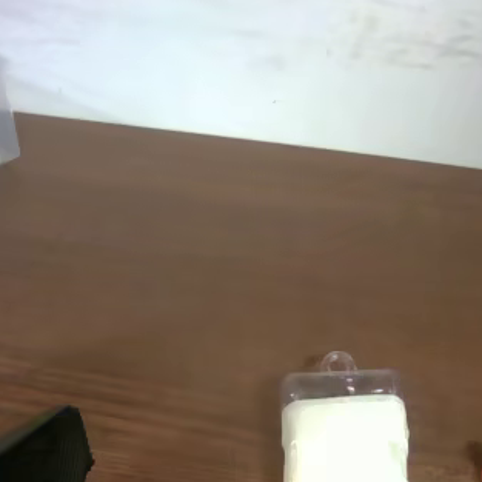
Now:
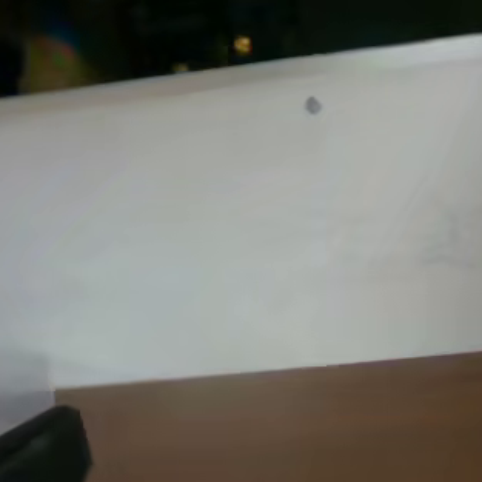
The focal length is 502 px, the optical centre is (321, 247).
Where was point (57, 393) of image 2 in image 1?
[16, 115]
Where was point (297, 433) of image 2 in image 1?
[271, 201]
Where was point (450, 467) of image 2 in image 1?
[422, 260]
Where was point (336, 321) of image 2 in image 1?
[333, 100]
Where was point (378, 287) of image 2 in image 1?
[388, 71]
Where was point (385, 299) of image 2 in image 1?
[393, 88]
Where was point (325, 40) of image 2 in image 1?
out of view
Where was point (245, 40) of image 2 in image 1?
out of view
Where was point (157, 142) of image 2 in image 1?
out of view
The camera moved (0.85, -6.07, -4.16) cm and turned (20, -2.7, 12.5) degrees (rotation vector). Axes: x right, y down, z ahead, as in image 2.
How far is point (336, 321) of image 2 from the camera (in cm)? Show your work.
Same point in image 1: (333, 100)
Lens distortion: small
Corrected for the turn = (333, 100) rotated by (-20, 2.7, -12.5) degrees = (344, 276)
Disparity in y = 276 - 321 = -45 px
Pixels from centre = 276 - 247 = 29 px
Depth = (focal length × move down - pixels from centre × move ahead) / disparity = (502 × (-6.07) - 29 × (-4.16)) / (-45) = (-3047.14 - (-120.64)) / (-45) = -2926.5 / (-45) = 65.0 cm
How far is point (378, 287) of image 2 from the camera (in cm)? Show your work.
Same point in image 1: (388, 71)
Lens distortion: small
Corrected for the turn = (388, 71) rotated by (-20, 2.7, -12.5) degrees = (388, 239)
Disparity in y = 239 - 287 = -48 px
Pixels from centre = 239 - 247 = -8 px
Depth = (focal length × move down - pixels from centre × move ahead) / disparity = (502 × (-6.07) - (-8) × (-4.16)) / (-48) = (-3047.14 - 33.28) / (-48) = -3080.42 / (-48) = 64.2 cm
